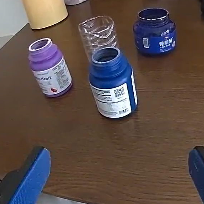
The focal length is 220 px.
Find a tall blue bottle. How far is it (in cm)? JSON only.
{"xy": [112, 85], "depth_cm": 29.1}
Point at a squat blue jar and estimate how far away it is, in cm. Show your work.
Position in the image: (154, 33)
Endpoints: (133, 34), (175, 29)
Size in pixels = sqrt((175 - 133)^2 + (34 - 29)^2) = 42 px
Physical size ≈ 8.3 cm
Depth = focal length * physical size / size in pixels = 220 * 8.3 / 42 = 43.5 cm
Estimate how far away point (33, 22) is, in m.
0.679
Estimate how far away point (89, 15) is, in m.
0.695
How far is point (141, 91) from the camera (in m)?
0.375
